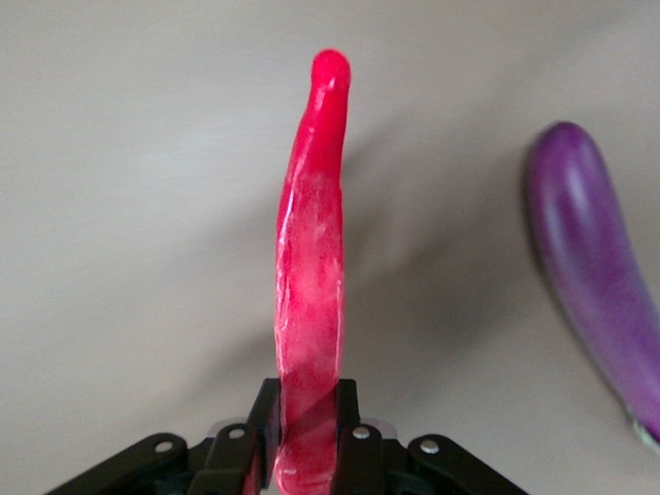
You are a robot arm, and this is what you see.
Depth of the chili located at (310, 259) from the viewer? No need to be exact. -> Approximately 13 cm
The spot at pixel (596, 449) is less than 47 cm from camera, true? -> Yes
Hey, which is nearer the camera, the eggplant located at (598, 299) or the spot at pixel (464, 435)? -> The eggplant located at (598, 299)
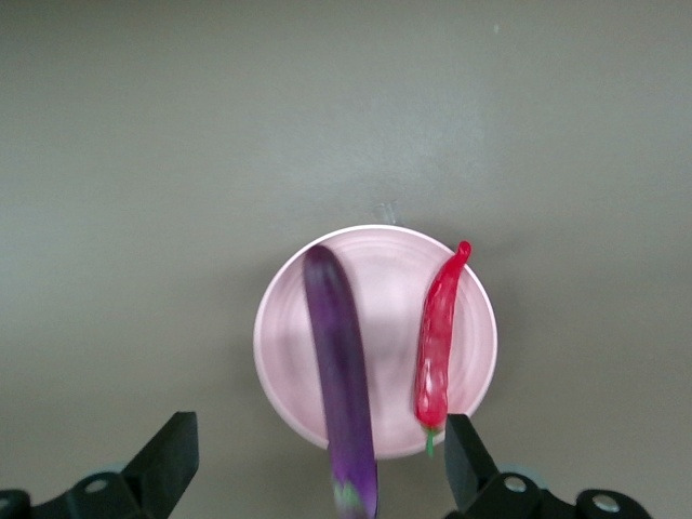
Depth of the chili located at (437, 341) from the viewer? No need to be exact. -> Approximately 34 cm
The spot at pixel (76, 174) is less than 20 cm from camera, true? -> No
